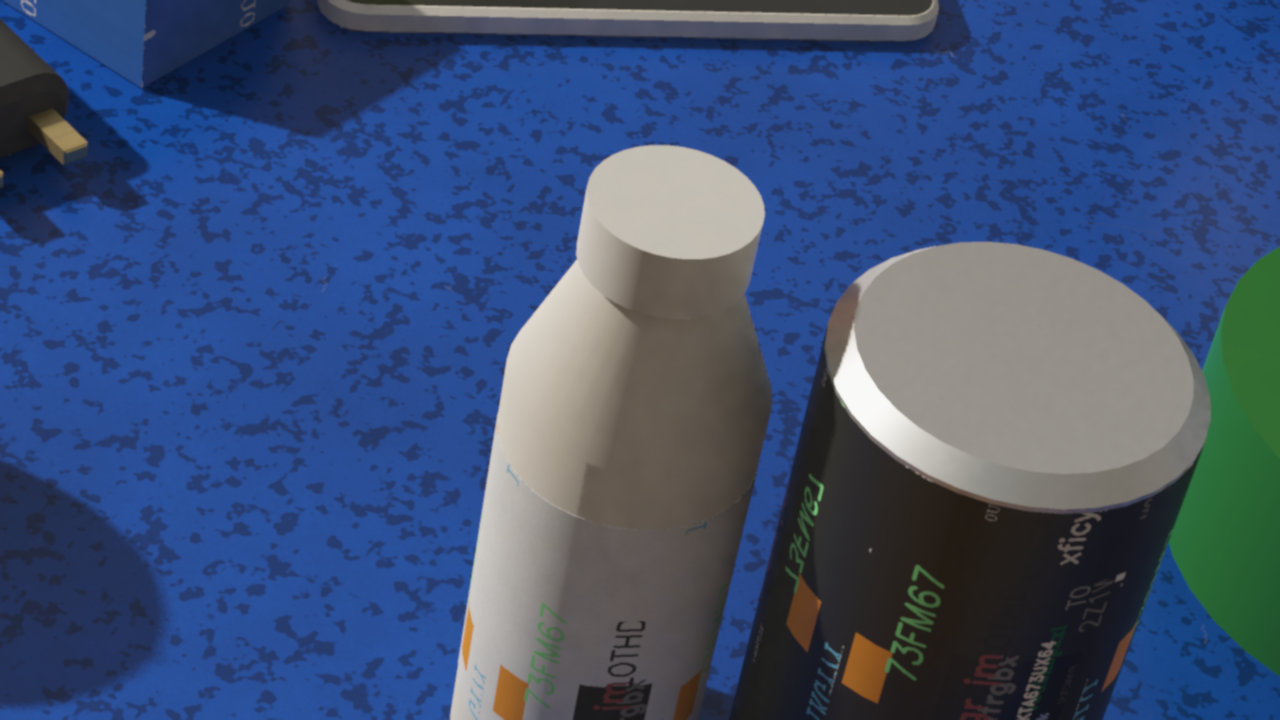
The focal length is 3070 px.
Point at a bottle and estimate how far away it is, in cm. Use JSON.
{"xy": [623, 456], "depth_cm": 51.9}
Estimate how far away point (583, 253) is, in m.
0.513
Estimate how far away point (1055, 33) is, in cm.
80.5
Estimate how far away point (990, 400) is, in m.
0.503
